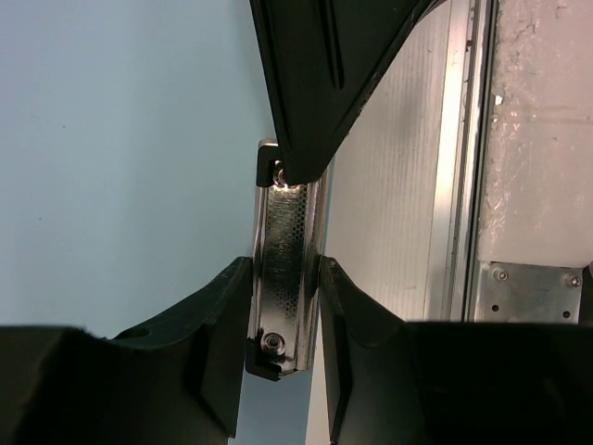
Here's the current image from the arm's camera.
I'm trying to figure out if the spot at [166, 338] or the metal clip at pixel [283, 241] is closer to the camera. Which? The spot at [166, 338].
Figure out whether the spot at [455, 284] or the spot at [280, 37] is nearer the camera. The spot at [280, 37].
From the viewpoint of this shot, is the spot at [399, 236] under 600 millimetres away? Yes.
